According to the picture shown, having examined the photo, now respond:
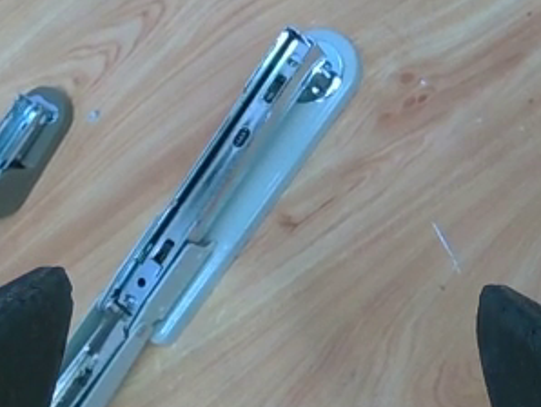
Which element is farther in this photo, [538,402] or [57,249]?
[57,249]

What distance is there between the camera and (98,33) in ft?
1.143

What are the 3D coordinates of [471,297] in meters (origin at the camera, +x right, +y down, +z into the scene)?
(0.078, 0.036, 0.275)

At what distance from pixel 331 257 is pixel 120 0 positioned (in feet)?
0.544

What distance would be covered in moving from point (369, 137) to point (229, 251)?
76 millimetres

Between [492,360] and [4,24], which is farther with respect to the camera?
[4,24]

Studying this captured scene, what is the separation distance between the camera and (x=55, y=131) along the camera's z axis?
0.336 meters

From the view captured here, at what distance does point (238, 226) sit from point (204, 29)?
0.097 metres

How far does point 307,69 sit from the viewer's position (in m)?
0.291

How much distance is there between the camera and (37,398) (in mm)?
132

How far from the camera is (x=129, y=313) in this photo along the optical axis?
0.290 metres

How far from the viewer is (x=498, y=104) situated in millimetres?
285

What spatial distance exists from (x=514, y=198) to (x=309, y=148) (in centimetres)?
8.6

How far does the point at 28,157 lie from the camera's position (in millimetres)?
335

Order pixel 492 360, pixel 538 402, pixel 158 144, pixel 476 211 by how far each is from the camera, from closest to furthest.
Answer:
pixel 538 402, pixel 492 360, pixel 476 211, pixel 158 144

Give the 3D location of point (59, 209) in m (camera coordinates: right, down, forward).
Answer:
(-0.100, 0.003, 0.336)

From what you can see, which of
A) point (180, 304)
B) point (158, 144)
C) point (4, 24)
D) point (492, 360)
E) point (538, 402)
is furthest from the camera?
point (4, 24)

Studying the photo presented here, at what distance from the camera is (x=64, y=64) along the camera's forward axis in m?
0.351

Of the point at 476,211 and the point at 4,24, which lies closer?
the point at 476,211

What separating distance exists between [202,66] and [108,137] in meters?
0.056

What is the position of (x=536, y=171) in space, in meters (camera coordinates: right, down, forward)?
(0.104, -0.012, 0.276)

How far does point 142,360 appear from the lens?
0.310m

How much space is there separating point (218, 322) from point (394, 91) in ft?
0.403
